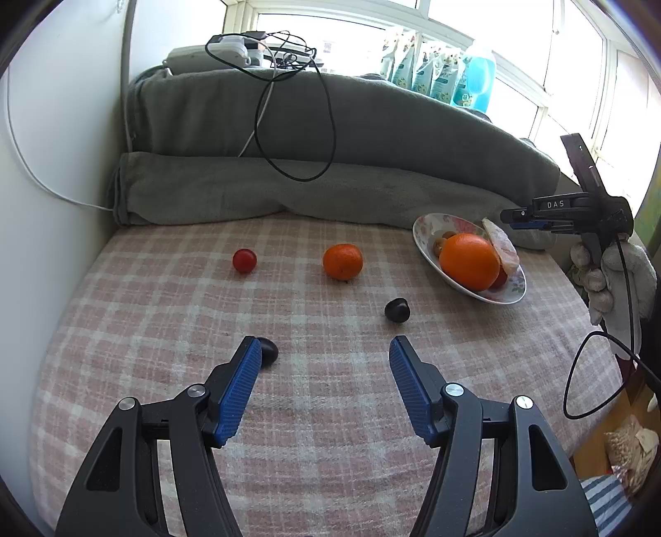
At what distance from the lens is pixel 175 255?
0.26 m

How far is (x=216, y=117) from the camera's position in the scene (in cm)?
27.6

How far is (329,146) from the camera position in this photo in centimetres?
32.3

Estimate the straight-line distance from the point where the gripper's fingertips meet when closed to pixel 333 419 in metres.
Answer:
0.07

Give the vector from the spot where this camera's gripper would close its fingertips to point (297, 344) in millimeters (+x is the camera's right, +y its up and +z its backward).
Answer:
(-24, -23, -75)

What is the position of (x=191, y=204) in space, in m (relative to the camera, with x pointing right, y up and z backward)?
(-0.178, 0.092, -0.293)

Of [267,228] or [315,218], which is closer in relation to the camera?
[267,228]

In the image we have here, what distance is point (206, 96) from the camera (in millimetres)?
250

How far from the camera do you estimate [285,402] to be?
0.17 m

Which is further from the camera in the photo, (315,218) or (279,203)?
(315,218)

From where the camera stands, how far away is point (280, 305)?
0.23 m

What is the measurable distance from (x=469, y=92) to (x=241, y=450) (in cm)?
88.8

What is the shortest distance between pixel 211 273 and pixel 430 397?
0.24m

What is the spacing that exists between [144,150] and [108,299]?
0.759 feet

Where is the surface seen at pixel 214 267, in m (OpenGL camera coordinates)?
(-0.118, 0.008, -0.252)

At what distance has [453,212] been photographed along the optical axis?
1.209ft

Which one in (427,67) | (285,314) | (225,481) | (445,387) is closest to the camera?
(445,387)

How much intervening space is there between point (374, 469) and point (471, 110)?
556mm

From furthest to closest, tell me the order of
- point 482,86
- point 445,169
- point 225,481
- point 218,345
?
point 482,86 → point 445,169 → point 218,345 → point 225,481

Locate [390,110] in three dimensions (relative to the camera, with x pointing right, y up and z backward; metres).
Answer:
(0.089, 0.228, -0.291)

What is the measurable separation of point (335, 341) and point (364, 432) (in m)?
0.08

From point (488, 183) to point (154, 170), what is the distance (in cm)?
54.3

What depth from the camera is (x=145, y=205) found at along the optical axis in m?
0.27

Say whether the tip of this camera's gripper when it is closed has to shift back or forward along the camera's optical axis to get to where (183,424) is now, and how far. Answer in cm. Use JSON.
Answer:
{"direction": "back", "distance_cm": 7.5}

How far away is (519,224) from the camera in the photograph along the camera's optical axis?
26.1 cm

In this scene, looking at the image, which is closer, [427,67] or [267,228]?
[267,228]

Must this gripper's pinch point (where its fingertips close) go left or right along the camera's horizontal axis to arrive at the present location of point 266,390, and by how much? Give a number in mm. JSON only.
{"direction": "left", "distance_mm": 43}
